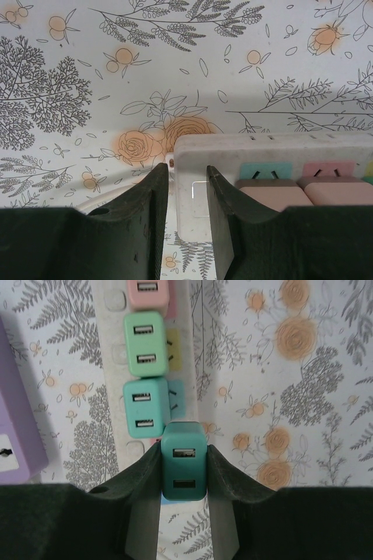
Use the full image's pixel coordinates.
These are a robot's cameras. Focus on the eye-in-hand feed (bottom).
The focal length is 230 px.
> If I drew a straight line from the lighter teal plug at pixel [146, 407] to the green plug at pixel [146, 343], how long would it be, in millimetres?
Between the lighter teal plug at pixel [146, 407] and the green plug at pixel [146, 343], the distance is 41 mm.
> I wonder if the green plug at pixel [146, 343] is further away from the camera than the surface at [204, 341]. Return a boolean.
False
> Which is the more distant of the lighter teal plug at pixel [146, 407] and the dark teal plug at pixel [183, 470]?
Seen from the camera, of the lighter teal plug at pixel [146, 407] and the dark teal plug at pixel [183, 470] the further one is the lighter teal plug.
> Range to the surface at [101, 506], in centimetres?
The z-distance from the camera to the surface at [101, 506] is 3.3 cm.
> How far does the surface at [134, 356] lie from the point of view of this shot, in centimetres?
The surface at [134, 356] sits 14.8 cm from the camera.
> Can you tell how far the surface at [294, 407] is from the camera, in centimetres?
The camera is separated from the surface at [294, 407] by 24.1 cm.
